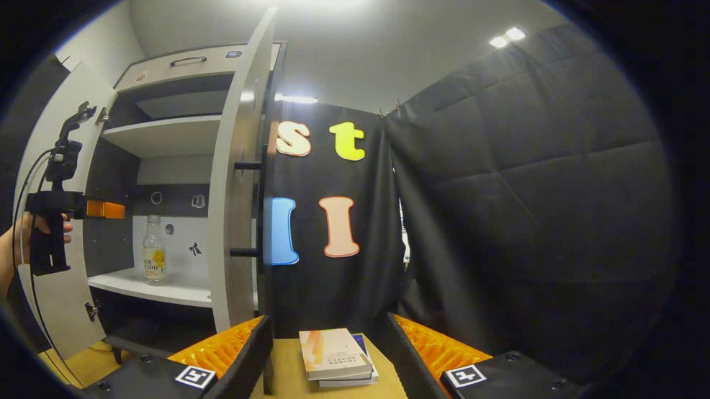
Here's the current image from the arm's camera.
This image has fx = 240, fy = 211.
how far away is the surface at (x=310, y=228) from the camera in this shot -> I'd estimate 91.9 cm.
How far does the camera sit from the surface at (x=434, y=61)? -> About 139.7 cm from the camera.
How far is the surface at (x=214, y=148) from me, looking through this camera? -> The camera is 63.3 cm from the surface at (x=214, y=148).
